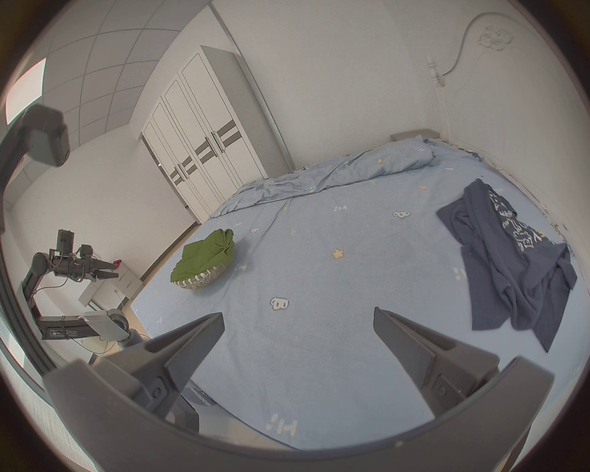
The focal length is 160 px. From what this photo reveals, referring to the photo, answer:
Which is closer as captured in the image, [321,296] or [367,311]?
[367,311]

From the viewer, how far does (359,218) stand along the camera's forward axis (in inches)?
19.76

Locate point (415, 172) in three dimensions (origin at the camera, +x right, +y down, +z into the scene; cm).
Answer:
(54.5, -28.6, 57.8)

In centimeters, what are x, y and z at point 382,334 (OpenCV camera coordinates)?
(5.1, 5.7, 7.6)

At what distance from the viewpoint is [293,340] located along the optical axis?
0.924 ft

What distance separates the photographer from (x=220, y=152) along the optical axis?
144.8 cm

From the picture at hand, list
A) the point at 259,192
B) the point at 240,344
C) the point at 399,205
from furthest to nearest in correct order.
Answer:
the point at 259,192 > the point at 399,205 > the point at 240,344

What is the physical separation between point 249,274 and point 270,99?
1.830m

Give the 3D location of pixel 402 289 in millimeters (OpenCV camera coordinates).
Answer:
(215, 104, 271)

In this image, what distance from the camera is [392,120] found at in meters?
1.171

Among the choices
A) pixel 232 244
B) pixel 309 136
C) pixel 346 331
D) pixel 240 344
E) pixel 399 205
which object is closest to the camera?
pixel 346 331

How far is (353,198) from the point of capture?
617 mm

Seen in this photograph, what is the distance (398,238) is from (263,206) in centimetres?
78.0

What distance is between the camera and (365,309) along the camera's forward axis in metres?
0.276

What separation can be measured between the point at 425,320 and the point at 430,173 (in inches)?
25.13

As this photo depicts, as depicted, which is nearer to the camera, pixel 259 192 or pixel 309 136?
pixel 259 192

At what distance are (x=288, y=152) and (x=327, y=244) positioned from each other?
1644 millimetres

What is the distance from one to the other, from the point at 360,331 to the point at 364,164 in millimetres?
748

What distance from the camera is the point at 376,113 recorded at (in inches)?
46.64

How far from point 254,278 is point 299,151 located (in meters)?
1.679

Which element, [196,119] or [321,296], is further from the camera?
[196,119]

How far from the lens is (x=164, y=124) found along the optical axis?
4.407ft

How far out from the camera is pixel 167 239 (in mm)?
2529
